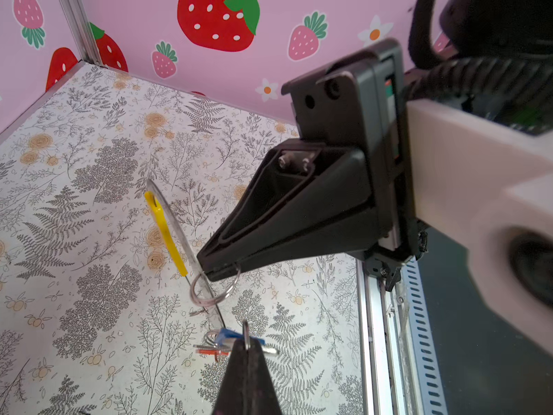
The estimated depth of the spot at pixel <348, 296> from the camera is 43 cm.
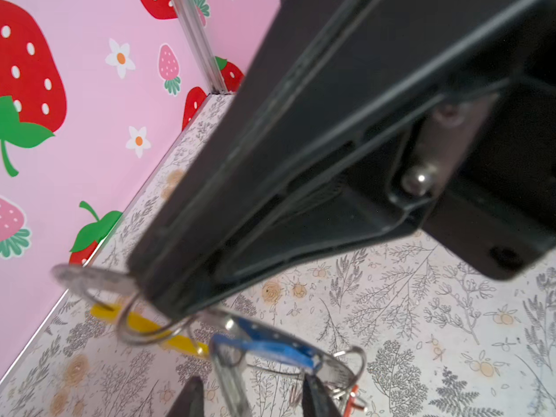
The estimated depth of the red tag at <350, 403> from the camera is 30 cm.
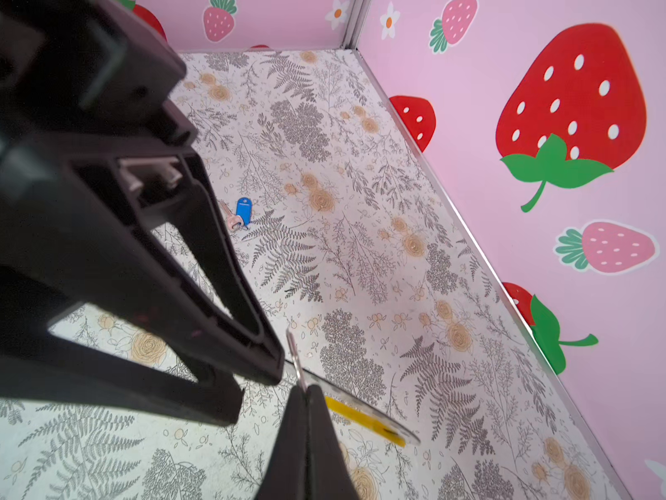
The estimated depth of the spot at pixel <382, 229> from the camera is 49 cm.
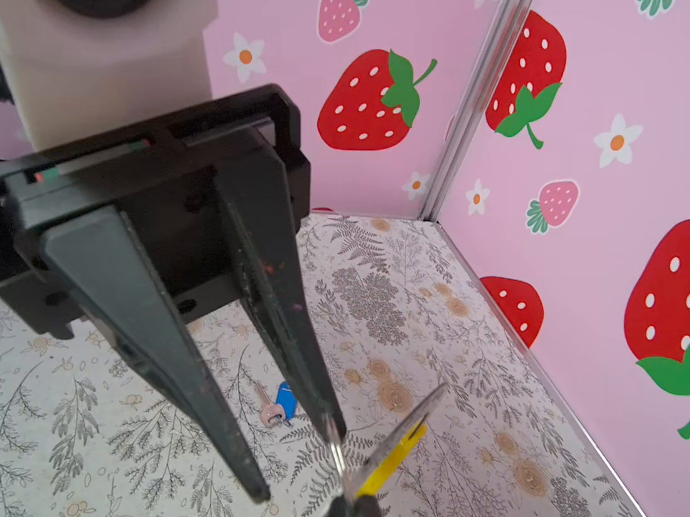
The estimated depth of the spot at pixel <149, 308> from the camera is 11 cm.
